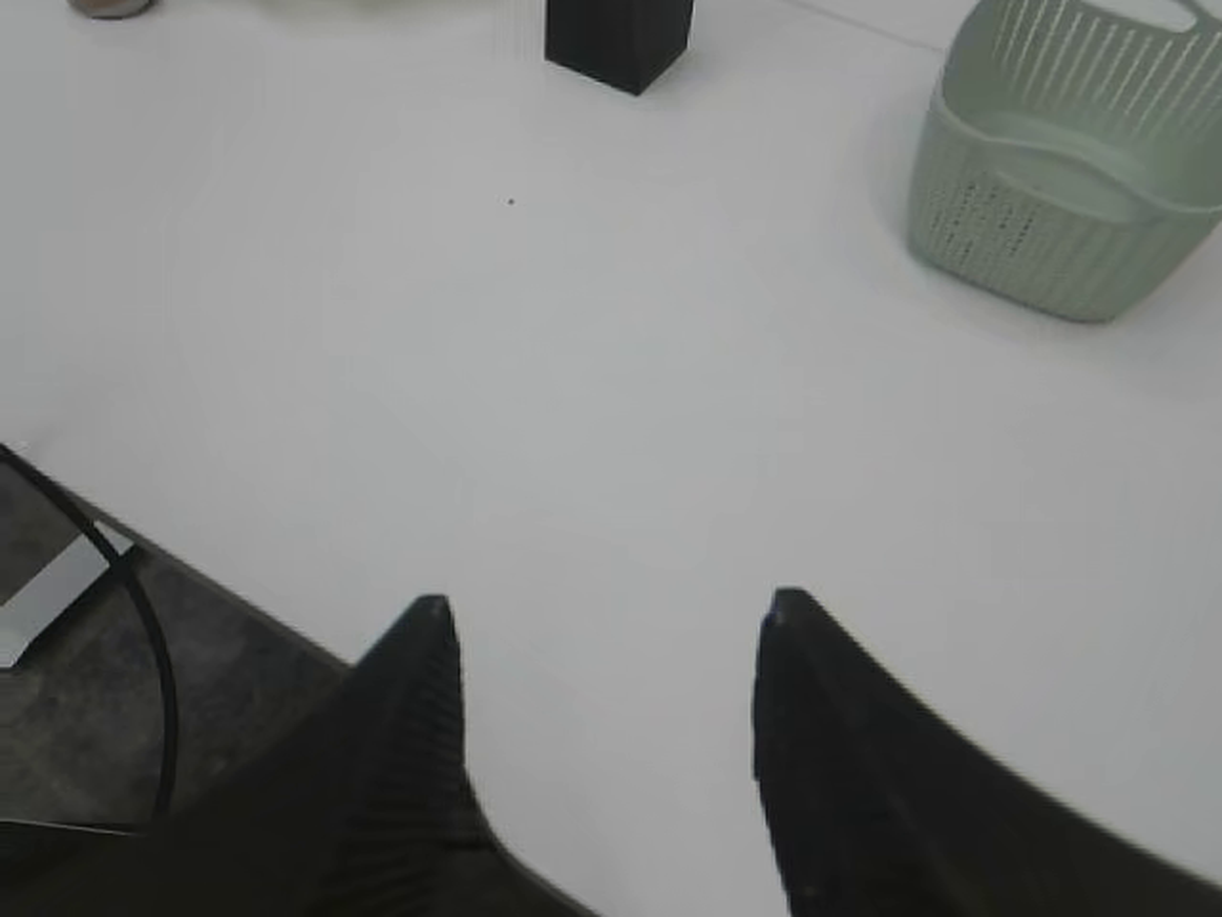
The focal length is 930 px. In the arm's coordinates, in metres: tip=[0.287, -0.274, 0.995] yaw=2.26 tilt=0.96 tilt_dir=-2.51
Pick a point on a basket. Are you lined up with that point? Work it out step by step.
Basket: at (1066, 182)
Going straight down, the gripper lands at: (540, 850)
Gap right in the image ≈ 0.241 m
Gap up in the image ≈ 0.282 m
Image right, in the arm's axes = (cos(yaw), sin(yaw)) = (cos(2.26), sin(2.26)) = (-0.636, 0.772)
Image up, in the arm's axes = (-sin(yaw), cos(yaw)) = (-0.772, -0.636)
Move = gap right · image right + gap up · image up = 0.241 · (-0.636, 0.772) + 0.282 · (-0.772, -0.636) = (-0.371, 0.007) m
Target = tip + move = (0.287, -0.274) + (-0.371, 0.007) = (-0.084, -0.267) m
Distance to move = √((-0.371)² + 0.007²) = 0.371 m
Lined up (within 0.02 m)? 0.371 ≥ 0.02, so no
